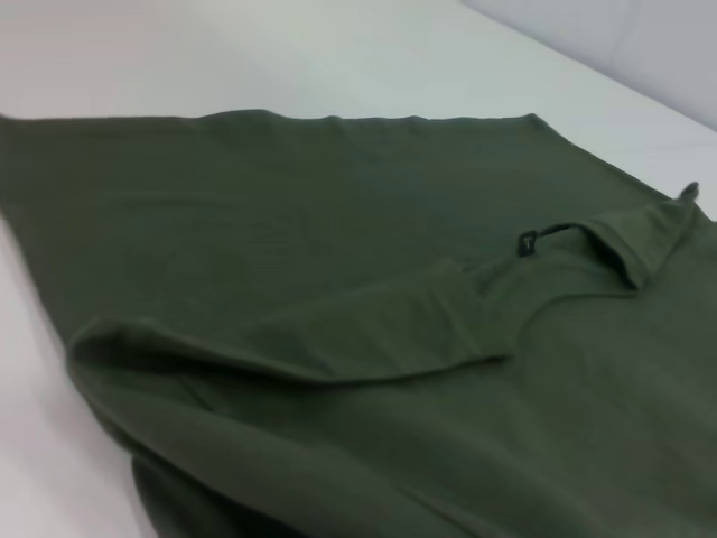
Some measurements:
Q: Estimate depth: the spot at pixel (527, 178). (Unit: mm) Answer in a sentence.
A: It's about 563 mm away.
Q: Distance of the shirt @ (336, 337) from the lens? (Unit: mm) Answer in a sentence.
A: The depth is 323 mm.
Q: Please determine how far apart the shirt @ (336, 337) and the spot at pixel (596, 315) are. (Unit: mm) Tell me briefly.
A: Looks like 169 mm.
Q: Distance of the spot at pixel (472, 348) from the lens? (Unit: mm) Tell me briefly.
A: Around 343 mm.
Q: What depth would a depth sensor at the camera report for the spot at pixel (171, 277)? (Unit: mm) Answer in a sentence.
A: I'd estimate 336 mm.
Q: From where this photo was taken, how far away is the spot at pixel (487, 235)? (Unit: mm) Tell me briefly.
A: 459 mm, roughly.
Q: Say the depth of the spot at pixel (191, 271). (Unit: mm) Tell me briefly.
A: Roughly 344 mm from the viewpoint.
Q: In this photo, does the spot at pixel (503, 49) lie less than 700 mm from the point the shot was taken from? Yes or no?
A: no
